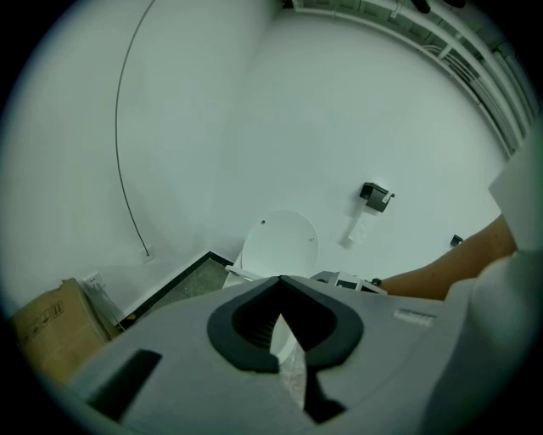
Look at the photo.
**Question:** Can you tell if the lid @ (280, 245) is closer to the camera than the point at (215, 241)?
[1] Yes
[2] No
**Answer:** [1] Yes

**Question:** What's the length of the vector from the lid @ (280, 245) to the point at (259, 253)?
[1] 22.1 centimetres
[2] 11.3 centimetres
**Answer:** [2] 11.3 centimetres

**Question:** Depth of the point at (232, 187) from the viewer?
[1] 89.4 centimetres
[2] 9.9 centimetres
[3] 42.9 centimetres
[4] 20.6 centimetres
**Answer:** [1] 89.4 centimetres

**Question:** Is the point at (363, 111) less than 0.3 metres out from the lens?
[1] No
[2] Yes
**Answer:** [1] No

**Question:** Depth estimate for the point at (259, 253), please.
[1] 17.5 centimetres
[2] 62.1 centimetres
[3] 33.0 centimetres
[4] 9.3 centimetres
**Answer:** [2] 62.1 centimetres

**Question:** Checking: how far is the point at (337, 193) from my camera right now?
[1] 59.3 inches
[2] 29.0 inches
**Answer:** [2] 29.0 inches

